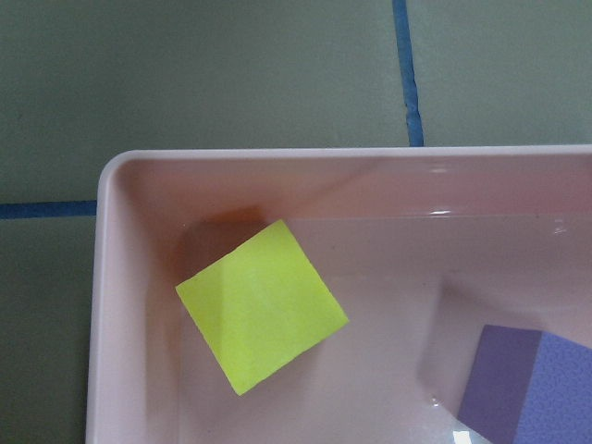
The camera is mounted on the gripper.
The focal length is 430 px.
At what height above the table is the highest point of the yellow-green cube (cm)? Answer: 6.2
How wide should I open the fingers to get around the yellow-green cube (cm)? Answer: 6.3
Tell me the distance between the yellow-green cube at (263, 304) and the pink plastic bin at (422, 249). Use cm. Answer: 12.0
